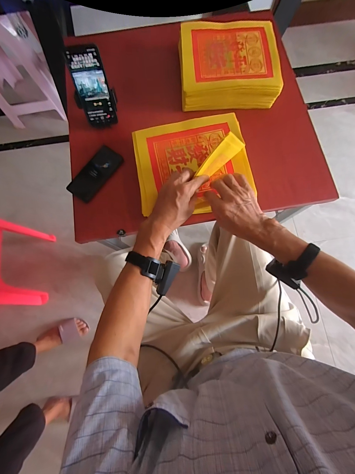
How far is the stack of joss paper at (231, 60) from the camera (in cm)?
59.4
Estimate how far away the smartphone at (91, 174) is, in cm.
56.9
